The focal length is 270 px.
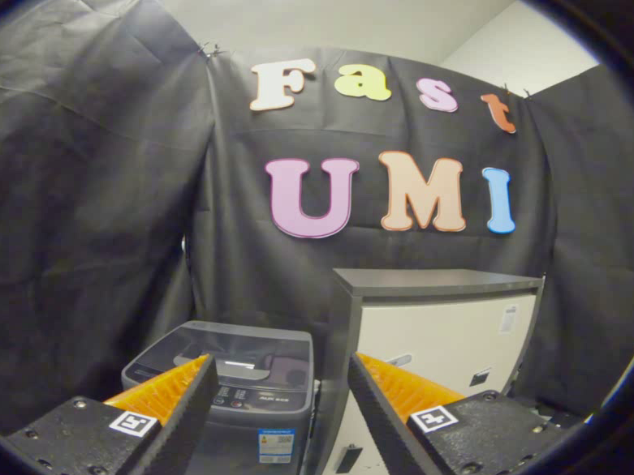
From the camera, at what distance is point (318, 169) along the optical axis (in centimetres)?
78.1

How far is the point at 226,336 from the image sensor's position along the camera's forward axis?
1.986 feet

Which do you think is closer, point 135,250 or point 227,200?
point 135,250

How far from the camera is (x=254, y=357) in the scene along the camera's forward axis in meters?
0.520

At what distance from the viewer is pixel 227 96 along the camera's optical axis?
794 millimetres

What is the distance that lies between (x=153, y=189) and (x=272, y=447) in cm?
74.0

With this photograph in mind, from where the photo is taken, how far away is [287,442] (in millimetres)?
318

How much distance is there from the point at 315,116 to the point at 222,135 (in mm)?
316

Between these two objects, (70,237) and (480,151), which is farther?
(480,151)

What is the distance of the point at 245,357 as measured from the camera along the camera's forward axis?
0.516 m

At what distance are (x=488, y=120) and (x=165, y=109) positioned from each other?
1188 millimetres

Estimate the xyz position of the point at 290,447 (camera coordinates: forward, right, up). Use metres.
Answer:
(0.319, -0.032, -0.419)

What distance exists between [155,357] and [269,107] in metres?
0.891

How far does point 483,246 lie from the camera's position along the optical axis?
0.784 meters

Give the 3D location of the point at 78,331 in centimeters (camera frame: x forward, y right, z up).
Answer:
(33.6, -47.3, -21.4)

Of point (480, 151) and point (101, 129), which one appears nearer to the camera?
point (101, 129)

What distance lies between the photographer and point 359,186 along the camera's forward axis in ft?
2.555
